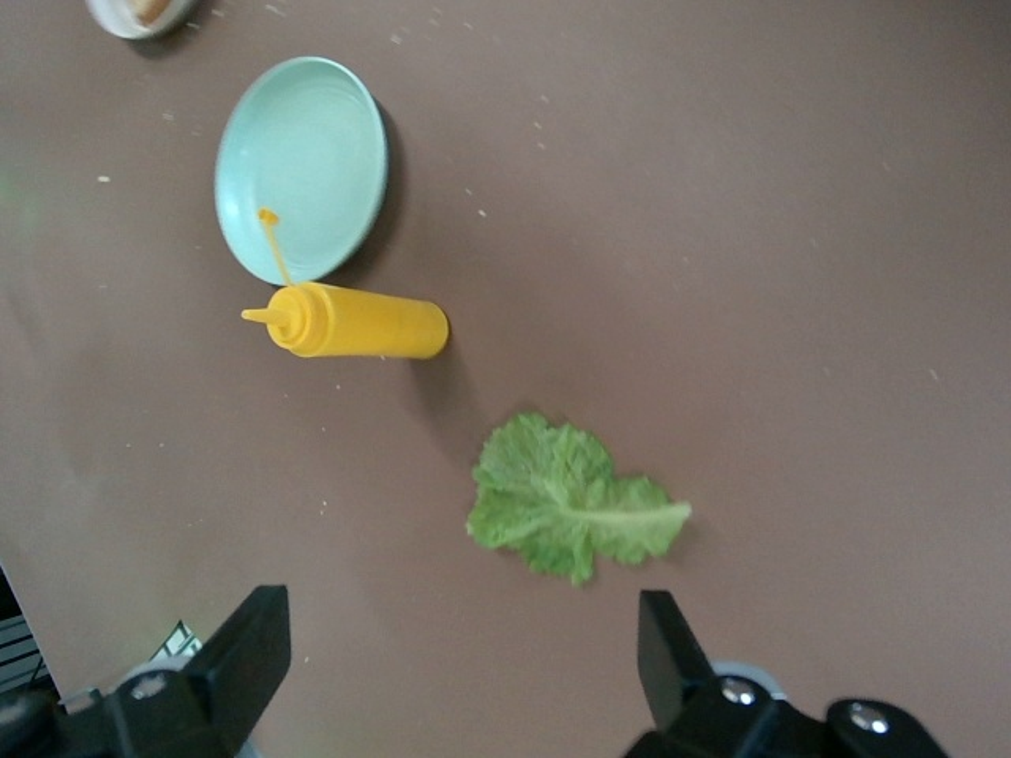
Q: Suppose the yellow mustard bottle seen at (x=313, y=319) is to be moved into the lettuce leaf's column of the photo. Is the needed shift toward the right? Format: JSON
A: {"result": "yes"}
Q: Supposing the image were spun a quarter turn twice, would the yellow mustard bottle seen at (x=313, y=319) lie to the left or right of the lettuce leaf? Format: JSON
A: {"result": "right"}
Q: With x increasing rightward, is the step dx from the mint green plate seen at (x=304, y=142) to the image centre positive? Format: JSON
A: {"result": "yes"}
